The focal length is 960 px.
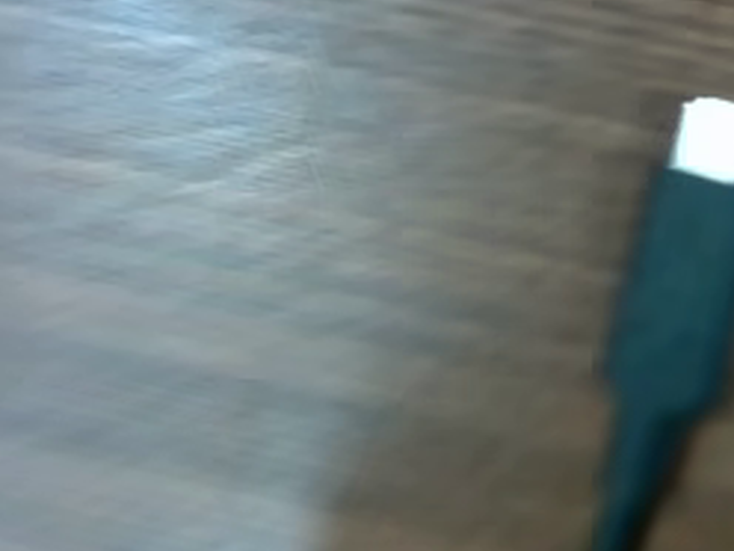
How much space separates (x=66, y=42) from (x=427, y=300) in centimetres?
4.7

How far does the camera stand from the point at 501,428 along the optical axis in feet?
0.336

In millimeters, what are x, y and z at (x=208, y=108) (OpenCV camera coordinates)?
(-16, -17, 109)

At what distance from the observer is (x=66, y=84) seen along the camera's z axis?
4.46 inches

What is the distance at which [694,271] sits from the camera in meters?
0.091

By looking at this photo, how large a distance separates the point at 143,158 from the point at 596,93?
4.9cm

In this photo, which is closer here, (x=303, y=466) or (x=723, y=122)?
(x=723, y=122)

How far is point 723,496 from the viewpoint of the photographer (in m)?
0.096

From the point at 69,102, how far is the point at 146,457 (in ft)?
0.131

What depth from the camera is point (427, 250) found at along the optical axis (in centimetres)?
10.3

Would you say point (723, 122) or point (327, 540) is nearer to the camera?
point (723, 122)

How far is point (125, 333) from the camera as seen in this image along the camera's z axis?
0.115 m

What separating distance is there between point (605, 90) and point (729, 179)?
0.015 metres

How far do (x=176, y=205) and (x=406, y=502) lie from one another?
0.041 meters

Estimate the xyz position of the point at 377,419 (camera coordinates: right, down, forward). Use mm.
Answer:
(1, 16, 107)

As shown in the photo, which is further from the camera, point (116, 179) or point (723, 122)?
point (116, 179)

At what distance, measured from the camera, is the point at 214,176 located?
10.9cm

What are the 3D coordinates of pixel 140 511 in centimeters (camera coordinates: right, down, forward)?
(-2.5, 2.7, 11.7)

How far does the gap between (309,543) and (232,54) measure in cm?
5.4

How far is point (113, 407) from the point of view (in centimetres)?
11.6

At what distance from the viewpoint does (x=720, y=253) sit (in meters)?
0.090
